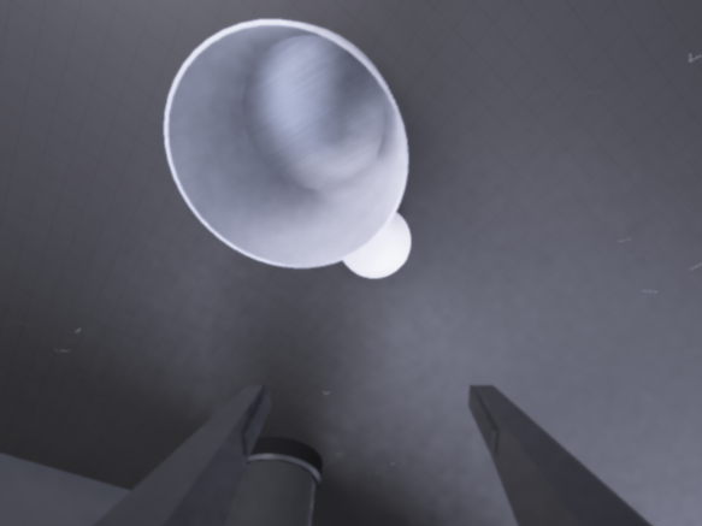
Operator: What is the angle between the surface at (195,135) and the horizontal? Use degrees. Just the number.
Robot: 89
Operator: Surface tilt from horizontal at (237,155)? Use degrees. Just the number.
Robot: 86
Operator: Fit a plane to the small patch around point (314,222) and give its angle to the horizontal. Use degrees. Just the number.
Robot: 88
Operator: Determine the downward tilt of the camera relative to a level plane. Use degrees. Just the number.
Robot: 58
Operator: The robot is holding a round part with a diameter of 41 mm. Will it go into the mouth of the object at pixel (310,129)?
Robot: Yes.
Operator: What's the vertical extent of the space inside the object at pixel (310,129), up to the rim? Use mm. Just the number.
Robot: 73
